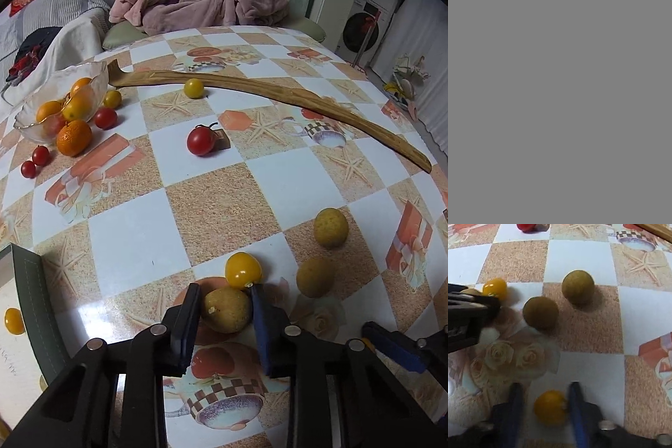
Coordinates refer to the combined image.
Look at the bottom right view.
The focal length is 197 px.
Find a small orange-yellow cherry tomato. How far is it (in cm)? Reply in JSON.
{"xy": [551, 407], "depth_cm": 11.0}
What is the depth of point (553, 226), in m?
0.206
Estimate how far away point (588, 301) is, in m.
0.157
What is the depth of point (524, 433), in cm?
11.9
